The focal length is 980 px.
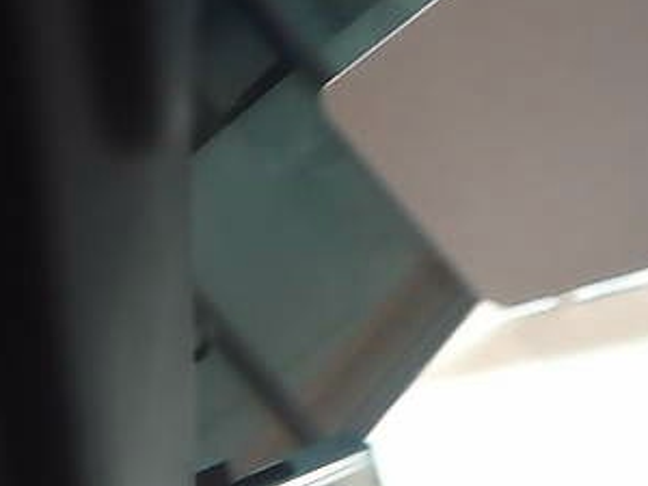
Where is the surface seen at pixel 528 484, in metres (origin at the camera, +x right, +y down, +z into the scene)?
(0.166, 0.198, 0.830)

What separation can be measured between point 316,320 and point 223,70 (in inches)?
41.60

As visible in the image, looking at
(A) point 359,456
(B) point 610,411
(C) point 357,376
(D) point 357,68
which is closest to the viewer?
(A) point 359,456

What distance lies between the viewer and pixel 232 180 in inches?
151.54

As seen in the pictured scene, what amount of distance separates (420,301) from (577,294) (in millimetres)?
2949

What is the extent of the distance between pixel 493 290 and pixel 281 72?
2897 mm

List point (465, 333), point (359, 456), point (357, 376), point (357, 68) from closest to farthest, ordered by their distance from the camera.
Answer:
point (359, 456) → point (357, 68) → point (465, 333) → point (357, 376)

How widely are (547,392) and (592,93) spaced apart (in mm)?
281

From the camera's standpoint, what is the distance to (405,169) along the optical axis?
110.7 centimetres

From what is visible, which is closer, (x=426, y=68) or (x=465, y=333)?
(x=426, y=68)

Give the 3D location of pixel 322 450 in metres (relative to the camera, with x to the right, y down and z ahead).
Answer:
(0.000, 0.053, 0.251)

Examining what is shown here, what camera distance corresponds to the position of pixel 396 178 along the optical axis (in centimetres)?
112.8

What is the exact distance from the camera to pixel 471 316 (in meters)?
1.298

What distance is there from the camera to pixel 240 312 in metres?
3.775

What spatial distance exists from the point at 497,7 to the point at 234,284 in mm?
2979

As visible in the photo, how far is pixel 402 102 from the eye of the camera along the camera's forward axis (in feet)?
3.382

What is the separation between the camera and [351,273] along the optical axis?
13.040 feet

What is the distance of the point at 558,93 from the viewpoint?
0.903 m

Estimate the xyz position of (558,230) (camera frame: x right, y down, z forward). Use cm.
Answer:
(23.7, -1.3, 102.9)

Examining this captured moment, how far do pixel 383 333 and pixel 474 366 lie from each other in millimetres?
2833

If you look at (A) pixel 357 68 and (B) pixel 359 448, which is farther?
(A) pixel 357 68

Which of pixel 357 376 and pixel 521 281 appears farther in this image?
pixel 357 376

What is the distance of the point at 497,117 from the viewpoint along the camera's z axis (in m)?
0.968
